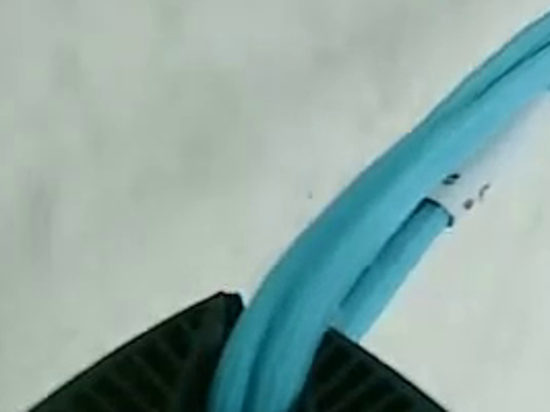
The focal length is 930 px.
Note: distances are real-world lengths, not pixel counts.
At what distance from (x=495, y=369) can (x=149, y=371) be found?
163 mm

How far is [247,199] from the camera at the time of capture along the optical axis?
0.25m

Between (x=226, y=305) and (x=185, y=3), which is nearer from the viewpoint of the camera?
(x=226, y=305)

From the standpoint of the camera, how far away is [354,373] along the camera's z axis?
4.59 inches

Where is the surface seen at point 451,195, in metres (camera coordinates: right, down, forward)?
(0.026, -0.002, 0.137)

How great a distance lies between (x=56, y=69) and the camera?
23.8 cm

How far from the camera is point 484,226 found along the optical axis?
24.9 centimetres

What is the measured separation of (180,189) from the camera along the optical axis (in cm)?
24.6

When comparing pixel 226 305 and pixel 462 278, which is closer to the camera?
pixel 226 305

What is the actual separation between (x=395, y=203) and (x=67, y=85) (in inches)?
5.20

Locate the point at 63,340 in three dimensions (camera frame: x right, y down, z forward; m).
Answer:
(-0.058, 0.037, 0.257)

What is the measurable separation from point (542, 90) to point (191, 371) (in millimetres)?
71

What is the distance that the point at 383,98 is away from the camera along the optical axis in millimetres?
240

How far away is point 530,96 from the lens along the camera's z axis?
0.471 feet

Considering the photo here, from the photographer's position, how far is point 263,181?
24.6 centimetres

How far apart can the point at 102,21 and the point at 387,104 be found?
0.248 feet

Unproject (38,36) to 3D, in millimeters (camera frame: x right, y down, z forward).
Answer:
(-59, -43, 236)

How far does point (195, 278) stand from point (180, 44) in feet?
0.21

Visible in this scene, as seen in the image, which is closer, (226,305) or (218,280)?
(226,305)

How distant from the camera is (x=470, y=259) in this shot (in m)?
0.25

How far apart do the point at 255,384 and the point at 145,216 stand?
0.442 ft
